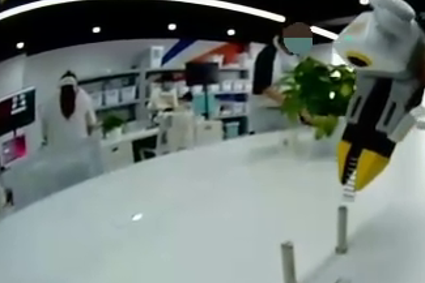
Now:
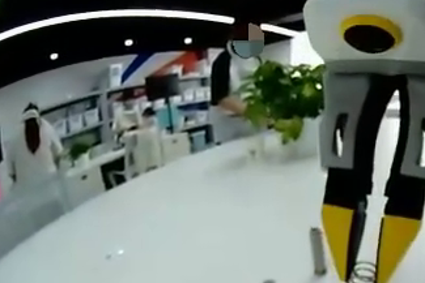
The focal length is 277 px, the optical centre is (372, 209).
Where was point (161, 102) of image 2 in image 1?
[199, 88]
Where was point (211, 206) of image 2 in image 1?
[239, 186]
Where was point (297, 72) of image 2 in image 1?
[337, 72]
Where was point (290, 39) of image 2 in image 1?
[332, 42]
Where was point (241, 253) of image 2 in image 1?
[262, 228]
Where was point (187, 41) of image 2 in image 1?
[230, 32]
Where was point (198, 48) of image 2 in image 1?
[240, 41]
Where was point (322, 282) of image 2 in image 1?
[341, 260]
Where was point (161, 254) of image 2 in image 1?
[185, 221]
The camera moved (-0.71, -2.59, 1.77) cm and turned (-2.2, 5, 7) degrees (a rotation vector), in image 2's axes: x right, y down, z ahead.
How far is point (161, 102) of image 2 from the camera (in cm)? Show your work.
Match in image 1: (199, 88)
Lens distortion: too large to triangulate
Depth by eye ≈ 299.0 cm
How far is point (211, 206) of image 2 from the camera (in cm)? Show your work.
Match in image 1: (239, 186)
Lens distortion: too large to triangulate
Depth by eye ≈ 51.6 cm
